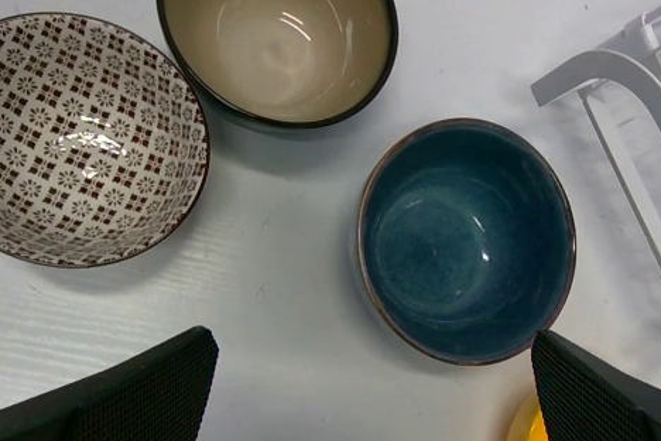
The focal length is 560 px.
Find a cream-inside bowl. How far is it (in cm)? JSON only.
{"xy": [277, 23], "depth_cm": 33.1}
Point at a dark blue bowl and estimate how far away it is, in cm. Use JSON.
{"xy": [466, 242], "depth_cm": 37.5}
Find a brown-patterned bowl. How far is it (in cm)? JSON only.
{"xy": [68, 140], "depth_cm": 28.7}
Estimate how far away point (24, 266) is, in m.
0.286
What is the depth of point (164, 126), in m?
0.290
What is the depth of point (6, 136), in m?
0.269
